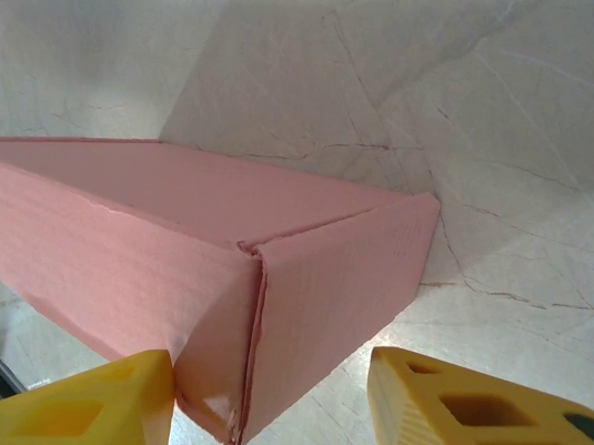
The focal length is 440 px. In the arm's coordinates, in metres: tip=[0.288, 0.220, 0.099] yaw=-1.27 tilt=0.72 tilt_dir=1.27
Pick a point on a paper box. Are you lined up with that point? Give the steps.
Paper box: pixel (258, 271)
Spot straight below the gripper: (270, 373)
Offset right in the picture ≈ 0.006 m (measured parallel to the ground, though from here the point appears left of the landing spot)
Offset up in the picture ≈ 0.025 m
Picture right, in the arm's axes = (cos(yaw), sin(yaw)) = (cos(-1.27), sin(-1.27)) = (0.296, -0.955)
Picture up, in the arm's axes = (-sin(yaw), cos(yaw)) = (0.955, 0.296)
Move = offset right × picture right + offset up × picture up = 0.006 × (0.296, -0.955) + 0.025 × (0.955, 0.296) = (0.026, 0.002) m
New position = tip + move = (0.288, 0.220) + (0.026, 0.002) = (0.314, 0.222) m
Length of the move = √(0.026² + 0.002²) = 0.026 m
Lined up (within 0.02 m)? 0.026 ≥ 0.02, so no
